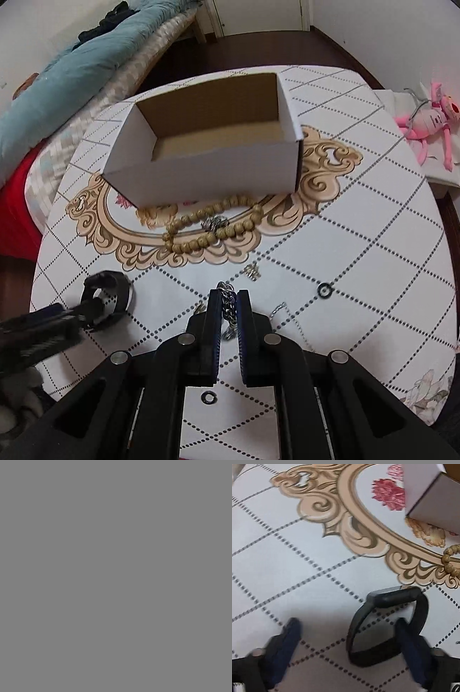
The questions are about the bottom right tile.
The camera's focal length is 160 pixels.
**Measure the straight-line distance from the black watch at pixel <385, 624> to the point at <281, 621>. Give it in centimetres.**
8.8

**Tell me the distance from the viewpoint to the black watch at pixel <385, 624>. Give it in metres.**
0.132

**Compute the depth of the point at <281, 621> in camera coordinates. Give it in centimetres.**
12.3

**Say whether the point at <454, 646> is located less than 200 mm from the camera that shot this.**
Yes.

